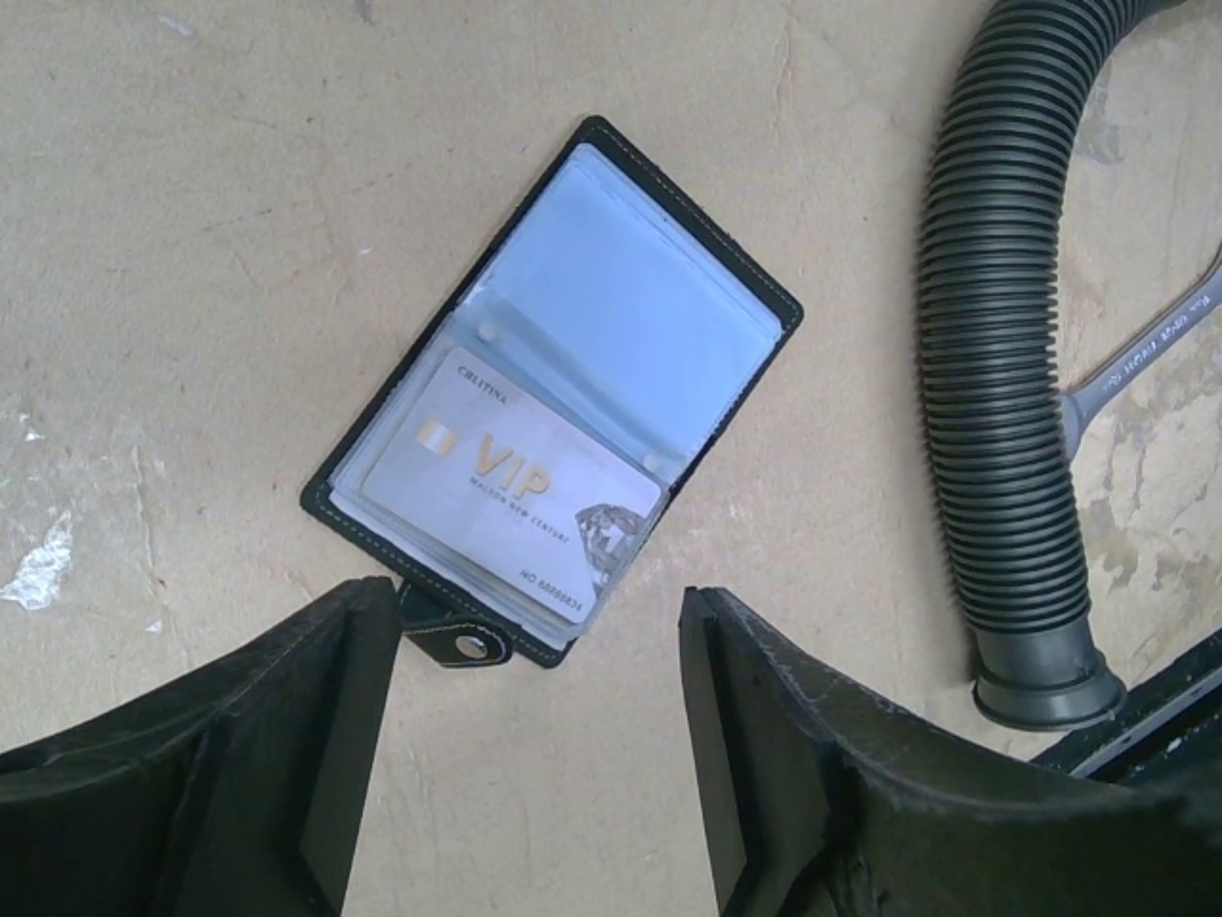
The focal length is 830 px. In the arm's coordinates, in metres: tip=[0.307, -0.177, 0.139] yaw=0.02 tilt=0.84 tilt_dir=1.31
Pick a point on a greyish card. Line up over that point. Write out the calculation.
Greyish card: pixel (491, 472)
Going straight down, the gripper lands at: (441, 523)
Error right in the image: about 0.016 m
Error up in the image: about 0.016 m
Image right, in the arm's axes = (cos(yaw), sin(yaw)) = (cos(0.02), sin(0.02)) = (1.000, 0.020)
Image up, in the arm's axes = (-sin(yaw), cos(yaw)) = (-0.020, 1.000)
Move = error right * image right + error up * image up = 0.016 * (1.000, 0.020) + 0.016 * (-0.020, 1.000) = (0.016, 0.016) m
Target = tip + move = (0.307, -0.177) + (0.016, 0.016) = (0.323, -0.161) m
Distance to move = sqrt(0.016^2 + 0.016^2) = 0.023 m
Lined up before moving (within 0.02 m)? 0.023 >= 0.02, so no
